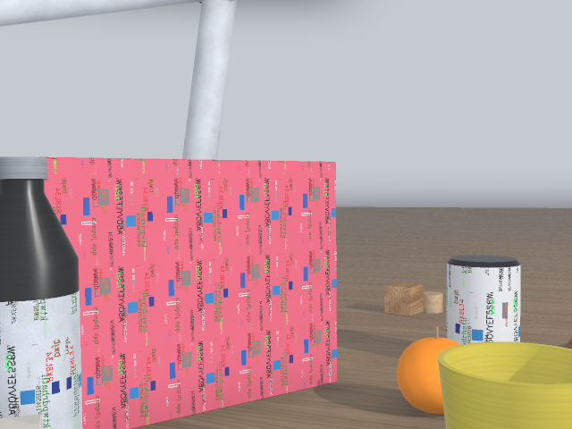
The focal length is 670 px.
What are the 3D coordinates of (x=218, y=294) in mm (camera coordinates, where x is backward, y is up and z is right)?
(-563, -67, -56)

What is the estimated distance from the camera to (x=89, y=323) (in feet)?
1.64

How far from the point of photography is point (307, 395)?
60.1cm

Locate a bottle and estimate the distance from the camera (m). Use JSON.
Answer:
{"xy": [24, 306], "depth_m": 0.387}

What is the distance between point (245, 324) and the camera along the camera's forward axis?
579 mm

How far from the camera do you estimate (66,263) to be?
405 mm

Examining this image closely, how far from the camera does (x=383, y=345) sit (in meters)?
0.78

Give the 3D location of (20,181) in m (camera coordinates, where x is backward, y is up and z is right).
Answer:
(-0.402, 0.019, -0.158)

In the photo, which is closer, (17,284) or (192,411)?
(17,284)

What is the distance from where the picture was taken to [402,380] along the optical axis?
1.785ft

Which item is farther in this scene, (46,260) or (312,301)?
(312,301)

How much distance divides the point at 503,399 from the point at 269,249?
323 mm

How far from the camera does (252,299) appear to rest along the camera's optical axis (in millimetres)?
582

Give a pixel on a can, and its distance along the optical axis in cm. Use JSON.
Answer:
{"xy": [483, 298], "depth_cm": 66.4}

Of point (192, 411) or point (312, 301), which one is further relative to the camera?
point (312, 301)

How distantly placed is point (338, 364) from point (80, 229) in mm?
328

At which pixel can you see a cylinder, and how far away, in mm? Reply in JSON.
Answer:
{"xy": [433, 302], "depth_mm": 972}

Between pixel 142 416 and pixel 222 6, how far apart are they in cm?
77.5

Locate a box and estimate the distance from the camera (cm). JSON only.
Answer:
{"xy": [198, 281], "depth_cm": 55.2}

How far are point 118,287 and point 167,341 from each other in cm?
6.2

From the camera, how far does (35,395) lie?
0.39 meters
